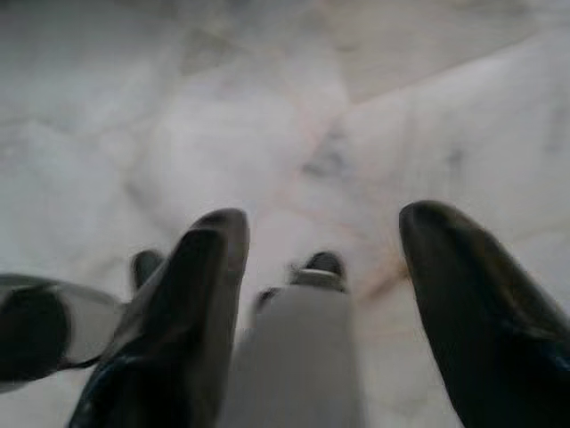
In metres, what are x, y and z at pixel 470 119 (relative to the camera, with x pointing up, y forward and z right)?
(0.147, 0.595, 0.305)

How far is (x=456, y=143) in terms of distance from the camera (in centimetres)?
59.8

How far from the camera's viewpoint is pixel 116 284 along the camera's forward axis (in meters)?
0.679

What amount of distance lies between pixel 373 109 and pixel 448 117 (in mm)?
123

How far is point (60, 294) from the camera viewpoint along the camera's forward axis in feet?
1.188

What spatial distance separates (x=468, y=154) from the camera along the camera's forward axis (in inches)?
23.44

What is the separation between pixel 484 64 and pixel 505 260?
2.132ft

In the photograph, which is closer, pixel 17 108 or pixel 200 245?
pixel 200 245

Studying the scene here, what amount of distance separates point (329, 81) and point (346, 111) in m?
0.059

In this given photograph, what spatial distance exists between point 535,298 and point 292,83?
24.48 inches

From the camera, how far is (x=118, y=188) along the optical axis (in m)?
0.706

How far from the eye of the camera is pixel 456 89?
0.599 meters

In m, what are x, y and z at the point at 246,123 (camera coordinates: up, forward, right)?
(0.153, 0.647, -0.069)

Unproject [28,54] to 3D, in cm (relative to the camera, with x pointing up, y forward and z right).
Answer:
(37.7, 88.6, -62.6)

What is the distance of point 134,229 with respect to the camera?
67.8 cm

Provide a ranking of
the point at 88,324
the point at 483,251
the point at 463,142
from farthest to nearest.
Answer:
the point at 463,142
the point at 88,324
the point at 483,251

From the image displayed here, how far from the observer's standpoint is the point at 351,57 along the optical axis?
62.3 cm

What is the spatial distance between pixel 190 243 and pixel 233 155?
59.2 cm

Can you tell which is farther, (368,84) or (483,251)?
(368,84)

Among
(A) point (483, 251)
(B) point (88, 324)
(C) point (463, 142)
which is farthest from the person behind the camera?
(C) point (463, 142)

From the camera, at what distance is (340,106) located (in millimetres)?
623

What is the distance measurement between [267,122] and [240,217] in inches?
22.39
